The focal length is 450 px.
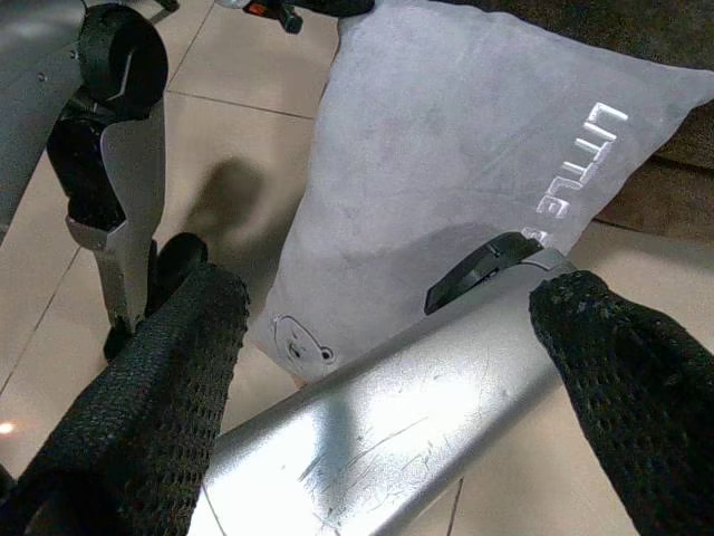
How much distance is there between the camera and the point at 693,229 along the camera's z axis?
453 mm

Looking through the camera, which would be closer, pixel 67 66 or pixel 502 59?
pixel 502 59

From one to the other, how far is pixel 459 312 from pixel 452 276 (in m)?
0.074

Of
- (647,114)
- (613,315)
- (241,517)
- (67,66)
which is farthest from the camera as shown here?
(67,66)

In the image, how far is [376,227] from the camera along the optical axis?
0.339 meters

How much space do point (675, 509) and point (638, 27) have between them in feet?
0.981

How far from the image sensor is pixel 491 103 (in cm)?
27.5

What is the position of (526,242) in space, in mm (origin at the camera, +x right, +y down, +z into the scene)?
(94, -11, 250)

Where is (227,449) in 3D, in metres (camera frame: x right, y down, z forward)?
(-0.041, 0.058, 0.138)

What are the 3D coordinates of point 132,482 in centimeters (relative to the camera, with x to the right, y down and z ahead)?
(-2.9, 2.8, 5.7)

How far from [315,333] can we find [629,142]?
28.7 centimetres

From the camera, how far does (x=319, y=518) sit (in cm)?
13.2

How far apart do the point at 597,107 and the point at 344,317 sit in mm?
241

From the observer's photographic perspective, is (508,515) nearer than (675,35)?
No

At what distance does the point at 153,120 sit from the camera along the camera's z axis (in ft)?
1.324

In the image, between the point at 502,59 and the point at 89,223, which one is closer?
the point at 502,59

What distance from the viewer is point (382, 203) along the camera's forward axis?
0.330m

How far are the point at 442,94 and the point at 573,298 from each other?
228 millimetres

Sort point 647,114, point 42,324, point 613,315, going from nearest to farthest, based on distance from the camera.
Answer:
1. point 613,315
2. point 647,114
3. point 42,324

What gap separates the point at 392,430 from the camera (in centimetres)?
14.9

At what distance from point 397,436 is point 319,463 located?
0.090 feet

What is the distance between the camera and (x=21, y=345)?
590 millimetres

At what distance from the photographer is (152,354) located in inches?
2.63
